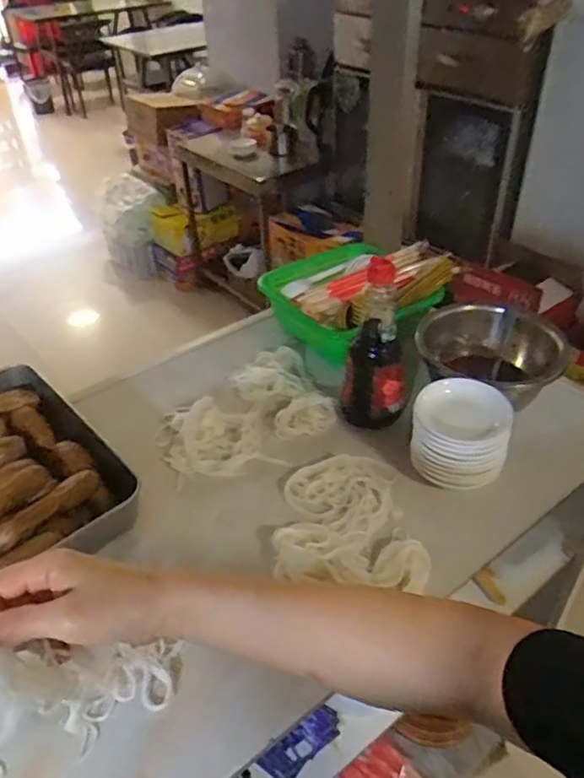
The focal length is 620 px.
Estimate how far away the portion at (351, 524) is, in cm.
63.4
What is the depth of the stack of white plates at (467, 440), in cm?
66.2
